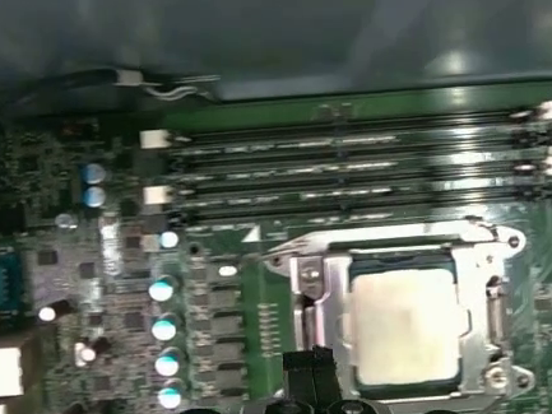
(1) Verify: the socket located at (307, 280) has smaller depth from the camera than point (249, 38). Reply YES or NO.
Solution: NO
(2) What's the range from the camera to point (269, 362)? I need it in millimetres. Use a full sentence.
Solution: Relative to the camera, point (269, 362) sits at a depth of 204 mm.
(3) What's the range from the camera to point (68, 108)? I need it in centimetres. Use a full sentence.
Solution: From the lens, point (68, 108) is about 18.7 cm away.
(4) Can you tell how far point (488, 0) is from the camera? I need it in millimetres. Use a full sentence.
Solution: The estimated depth of point (488, 0) from the camera is 102 mm.
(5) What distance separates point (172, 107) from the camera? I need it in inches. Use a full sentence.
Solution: Point (172, 107) has a depth from the camera of 7.7 in.
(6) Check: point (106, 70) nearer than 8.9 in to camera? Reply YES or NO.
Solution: YES
